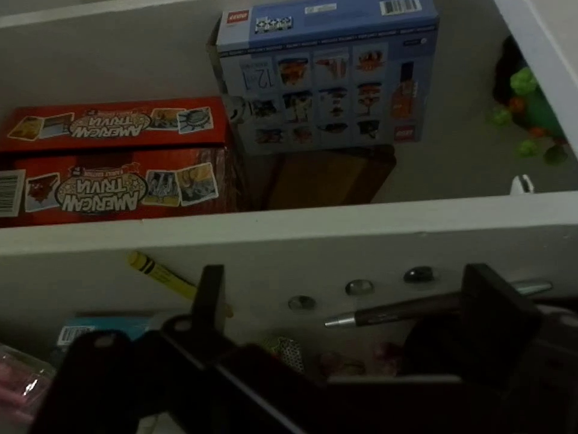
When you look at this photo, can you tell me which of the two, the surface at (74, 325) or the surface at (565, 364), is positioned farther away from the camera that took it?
The surface at (74, 325)

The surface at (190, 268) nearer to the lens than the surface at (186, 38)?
Yes

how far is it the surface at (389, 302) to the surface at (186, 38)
~33.3 centimeters

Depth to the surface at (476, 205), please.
~23.6 centimeters

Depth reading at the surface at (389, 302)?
~28.8 centimeters

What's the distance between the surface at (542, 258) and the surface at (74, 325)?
~29.4 centimeters

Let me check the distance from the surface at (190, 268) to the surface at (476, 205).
~16.2 centimeters

